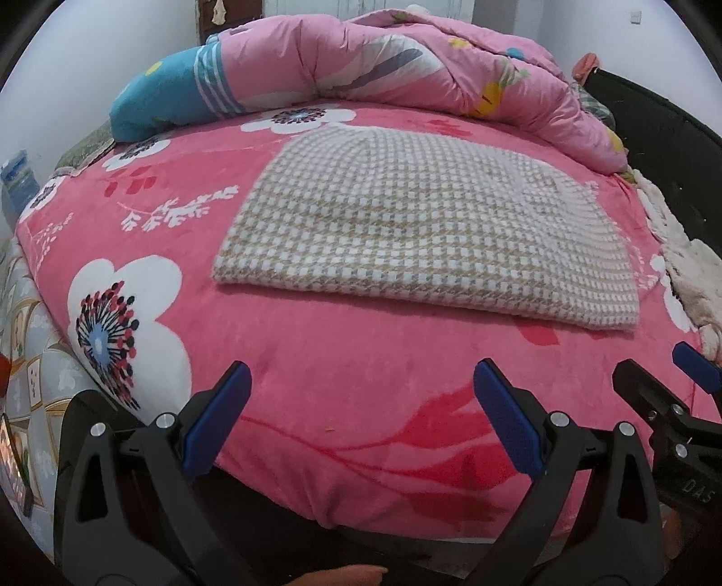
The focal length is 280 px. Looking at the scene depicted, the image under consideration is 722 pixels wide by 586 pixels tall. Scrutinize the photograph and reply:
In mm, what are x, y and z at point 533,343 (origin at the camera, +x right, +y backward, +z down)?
(146, -204, 47)

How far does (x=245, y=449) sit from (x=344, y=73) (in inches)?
28.48

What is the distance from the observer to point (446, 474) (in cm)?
14.2

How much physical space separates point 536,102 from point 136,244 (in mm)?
879

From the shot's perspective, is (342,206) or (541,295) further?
(342,206)

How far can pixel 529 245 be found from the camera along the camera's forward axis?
0.22 metres

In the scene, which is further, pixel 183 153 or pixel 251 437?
pixel 183 153

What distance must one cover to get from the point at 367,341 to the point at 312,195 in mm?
146

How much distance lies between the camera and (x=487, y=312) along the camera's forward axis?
0.22 metres

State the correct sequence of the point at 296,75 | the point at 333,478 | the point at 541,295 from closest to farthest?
the point at 333,478
the point at 541,295
the point at 296,75

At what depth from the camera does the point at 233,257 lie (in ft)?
0.71

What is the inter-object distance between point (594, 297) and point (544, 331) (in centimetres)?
7.9

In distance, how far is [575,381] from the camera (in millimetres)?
180

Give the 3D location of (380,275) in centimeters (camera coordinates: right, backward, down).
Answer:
(1.3, -21.0, -1.0)

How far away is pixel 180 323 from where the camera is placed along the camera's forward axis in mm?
195

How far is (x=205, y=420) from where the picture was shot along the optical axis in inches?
2.67

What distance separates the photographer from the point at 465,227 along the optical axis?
226 millimetres
